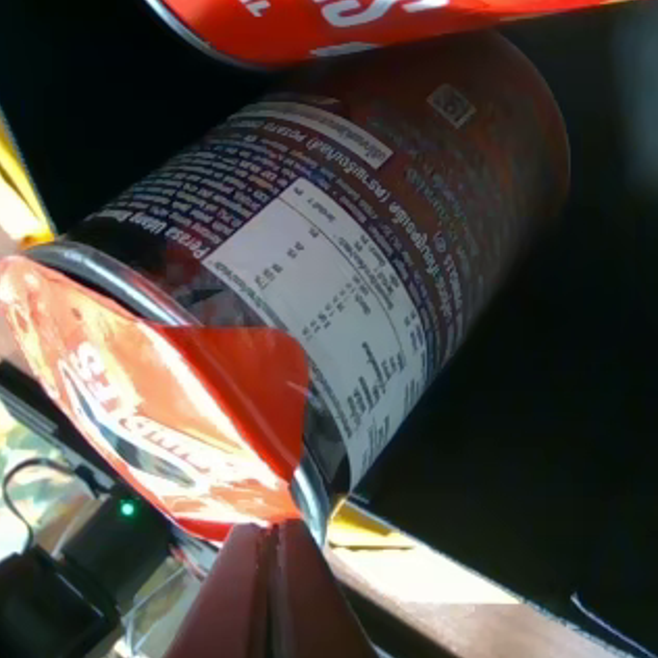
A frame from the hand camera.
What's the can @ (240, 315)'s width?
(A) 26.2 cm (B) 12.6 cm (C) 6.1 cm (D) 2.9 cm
(C) 6.1 cm
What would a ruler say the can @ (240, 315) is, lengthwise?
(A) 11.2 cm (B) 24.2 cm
(A) 11.2 cm
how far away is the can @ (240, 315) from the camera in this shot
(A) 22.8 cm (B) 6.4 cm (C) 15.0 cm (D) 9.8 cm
(D) 9.8 cm
